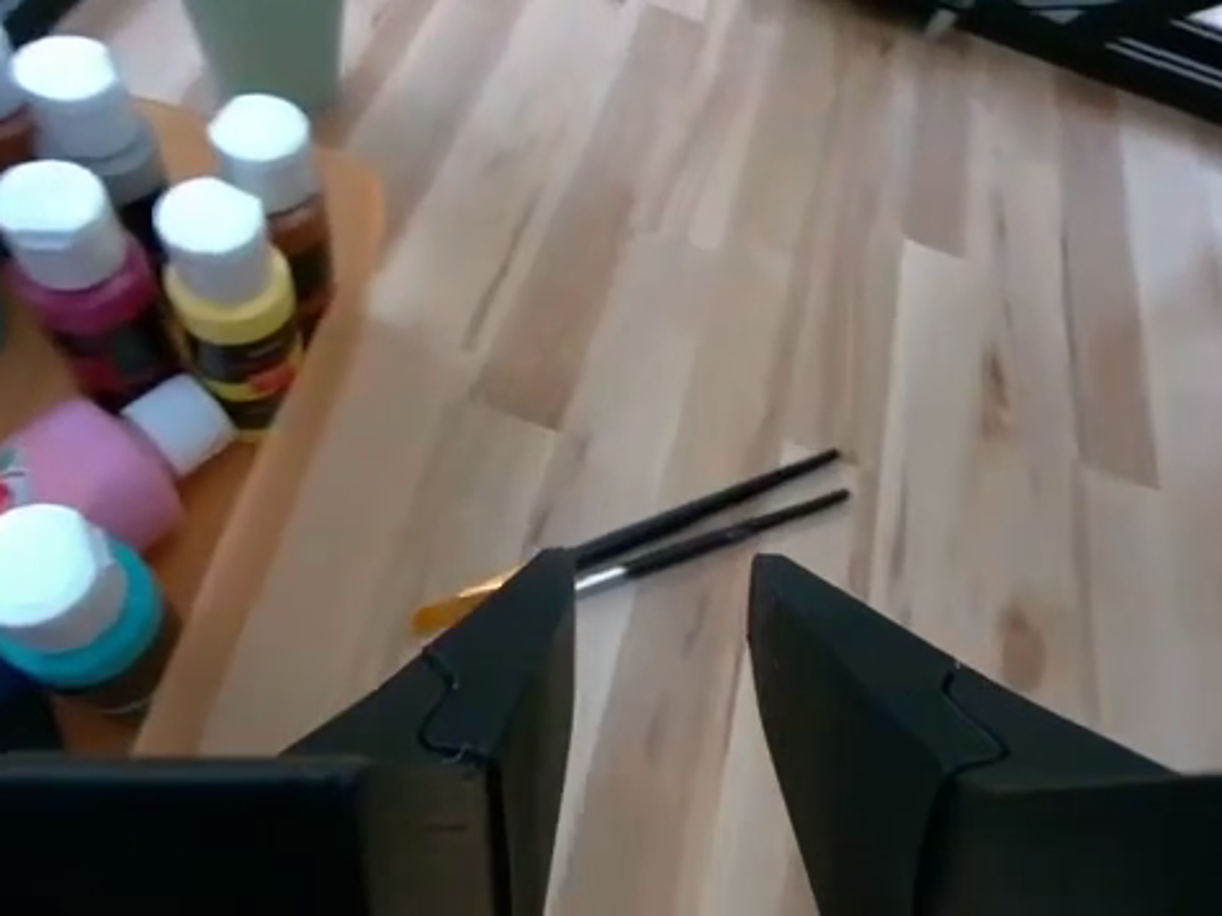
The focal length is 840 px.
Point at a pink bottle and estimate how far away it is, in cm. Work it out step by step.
Pixel: (83, 276)
Opposite edges: (16, 168), (150, 384)
Size in pixels = sqrt((150 - 16)^2 + (384 - 168)^2) = 254 px
Real size: about 6.9 cm
Distance = focal length * real size / size in pixels = 840 * 6.9 / 254 = 22.8 cm
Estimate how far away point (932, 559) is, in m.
0.333
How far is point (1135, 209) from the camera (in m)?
0.475
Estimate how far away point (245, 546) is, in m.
0.255
